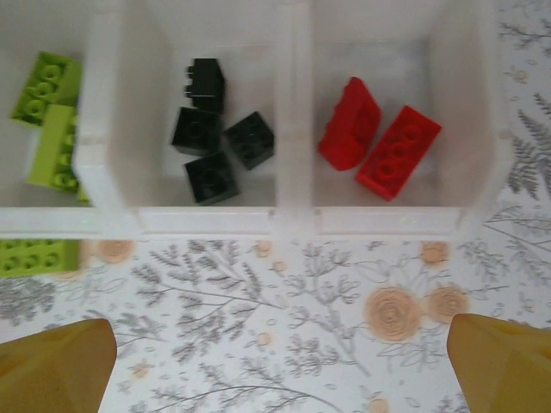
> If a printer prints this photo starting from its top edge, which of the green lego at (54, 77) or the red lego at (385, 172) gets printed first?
the green lego
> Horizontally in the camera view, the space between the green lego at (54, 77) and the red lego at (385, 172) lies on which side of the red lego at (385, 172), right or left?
left
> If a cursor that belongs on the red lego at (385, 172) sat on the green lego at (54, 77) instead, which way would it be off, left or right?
left
